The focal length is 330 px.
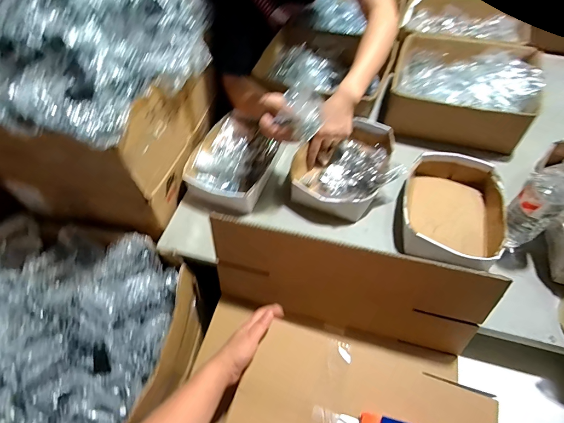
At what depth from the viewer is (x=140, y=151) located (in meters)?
0.611

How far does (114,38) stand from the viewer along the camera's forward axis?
0.556 m

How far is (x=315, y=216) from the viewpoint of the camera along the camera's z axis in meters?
0.736

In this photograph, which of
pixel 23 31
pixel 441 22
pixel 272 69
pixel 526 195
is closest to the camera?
pixel 23 31

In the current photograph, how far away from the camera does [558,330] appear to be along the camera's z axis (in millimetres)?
567

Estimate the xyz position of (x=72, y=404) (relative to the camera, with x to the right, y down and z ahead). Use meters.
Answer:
(-0.366, 0.337, 0.579)

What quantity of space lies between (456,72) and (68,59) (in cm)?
87.0

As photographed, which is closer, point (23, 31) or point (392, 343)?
point (23, 31)

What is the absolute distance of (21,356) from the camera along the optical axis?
623 mm

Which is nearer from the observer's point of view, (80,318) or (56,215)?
(80,318)

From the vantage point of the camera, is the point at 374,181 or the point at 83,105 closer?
the point at 83,105

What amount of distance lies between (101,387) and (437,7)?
1350 mm

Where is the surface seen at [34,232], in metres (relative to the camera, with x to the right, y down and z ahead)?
(-0.555, 0.047, 0.743)

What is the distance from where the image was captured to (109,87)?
1.740ft

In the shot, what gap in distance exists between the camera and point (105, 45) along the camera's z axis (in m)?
0.540

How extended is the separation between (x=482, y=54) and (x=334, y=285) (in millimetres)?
737

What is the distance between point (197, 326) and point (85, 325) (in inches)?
8.75

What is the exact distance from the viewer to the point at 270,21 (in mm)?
869

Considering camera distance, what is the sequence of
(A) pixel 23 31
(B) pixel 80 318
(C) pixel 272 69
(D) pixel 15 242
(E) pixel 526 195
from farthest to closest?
(C) pixel 272 69, (D) pixel 15 242, (B) pixel 80 318, (E) pixel 526 195, (A) pixel 23 31

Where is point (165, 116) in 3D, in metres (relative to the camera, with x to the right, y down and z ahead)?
(-0.235, -0.190, 0.666)

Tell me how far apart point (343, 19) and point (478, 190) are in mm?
664

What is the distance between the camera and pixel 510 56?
84.7 centimetres

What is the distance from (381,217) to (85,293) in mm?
634
